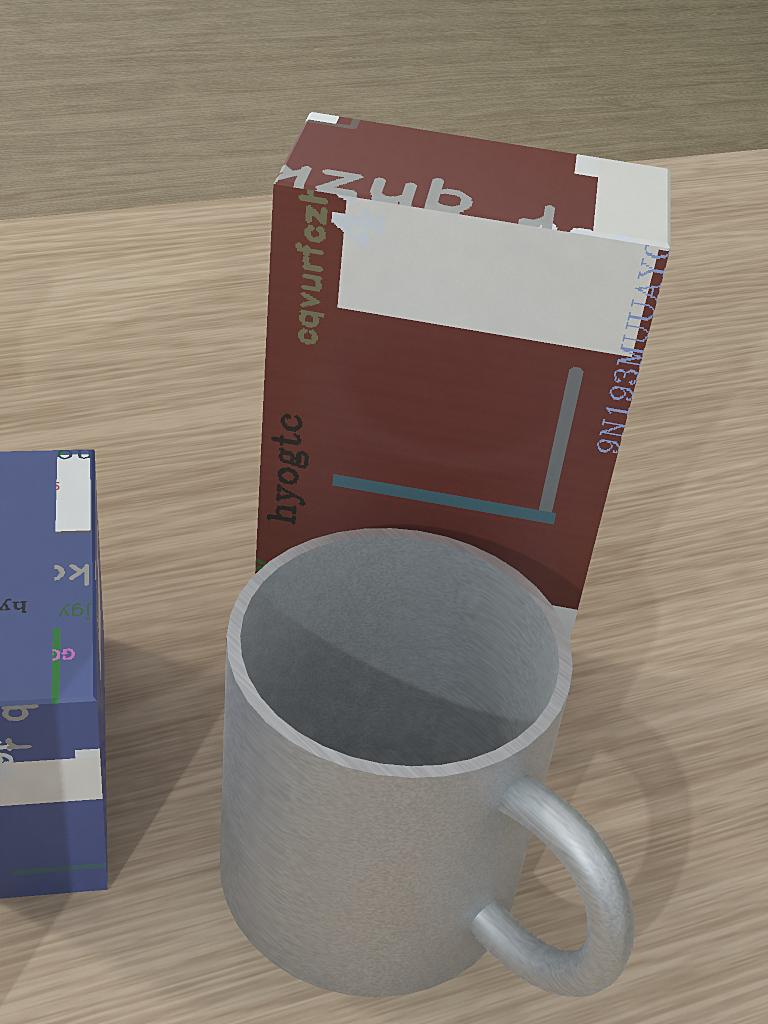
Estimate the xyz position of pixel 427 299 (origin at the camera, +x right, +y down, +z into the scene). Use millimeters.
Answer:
(10, -49, 314)

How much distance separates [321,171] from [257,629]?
107 mm

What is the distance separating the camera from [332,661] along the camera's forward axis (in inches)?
14.18

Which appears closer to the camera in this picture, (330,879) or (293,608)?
(330,879)

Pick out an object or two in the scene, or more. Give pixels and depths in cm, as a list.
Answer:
- box (454, 341): 31.9 cm

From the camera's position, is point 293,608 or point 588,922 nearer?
point 588,922

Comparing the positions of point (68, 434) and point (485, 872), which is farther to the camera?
point (68, 434)

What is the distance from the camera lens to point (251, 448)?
493mm

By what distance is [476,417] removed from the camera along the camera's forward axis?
0.332m

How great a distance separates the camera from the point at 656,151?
7.862ft

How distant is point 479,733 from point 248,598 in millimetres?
85

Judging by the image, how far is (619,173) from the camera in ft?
1.052

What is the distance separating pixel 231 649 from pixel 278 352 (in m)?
0.075

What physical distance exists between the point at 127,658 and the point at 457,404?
0.462 feet

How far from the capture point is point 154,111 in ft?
7.636

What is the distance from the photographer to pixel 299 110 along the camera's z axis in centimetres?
238.6

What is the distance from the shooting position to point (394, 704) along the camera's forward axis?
1.227 feet

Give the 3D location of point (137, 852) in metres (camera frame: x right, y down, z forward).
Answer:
(-0.064, 0.089, 0.356)
